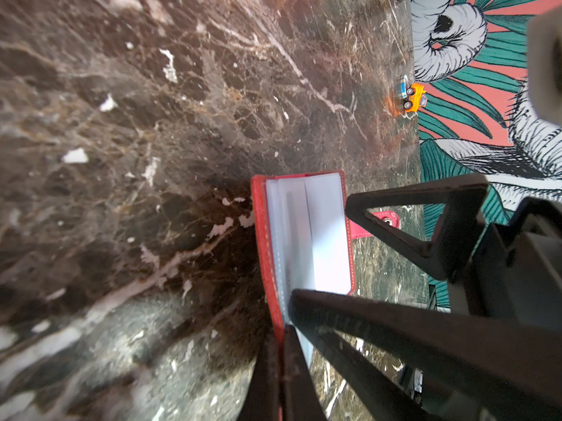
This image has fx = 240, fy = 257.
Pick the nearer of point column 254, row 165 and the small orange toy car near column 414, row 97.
point column 254, row 165
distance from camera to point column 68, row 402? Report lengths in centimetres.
about 7.3 centimetres
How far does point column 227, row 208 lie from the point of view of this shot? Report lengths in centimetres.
about 12.0 centimetres
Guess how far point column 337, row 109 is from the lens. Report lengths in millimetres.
about 222 millimetres
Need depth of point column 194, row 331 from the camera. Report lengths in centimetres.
about 10.5 centimetres
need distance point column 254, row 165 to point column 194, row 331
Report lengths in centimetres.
about 8.4 centimetres
